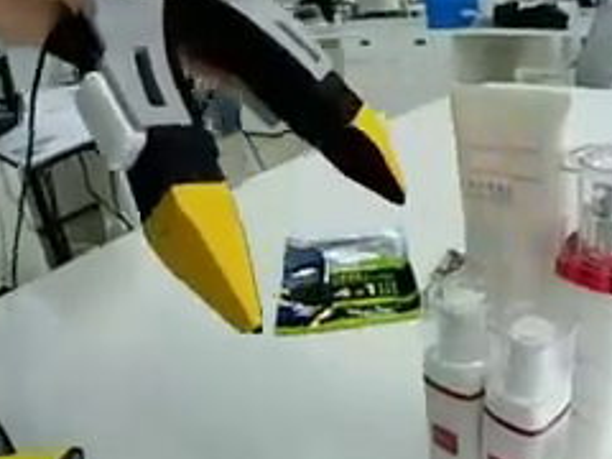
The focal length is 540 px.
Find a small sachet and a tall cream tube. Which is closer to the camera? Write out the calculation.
Small sachet: at (348, 276), depth ≈ 46.9 cm
Tall cream tube: at (508, 174), depth ≈ 23.3 cm
Comparison: 23.3 < 46.9
Closer: tall cream tube
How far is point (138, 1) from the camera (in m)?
0.170
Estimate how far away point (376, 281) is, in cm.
45.7
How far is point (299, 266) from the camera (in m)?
0.500
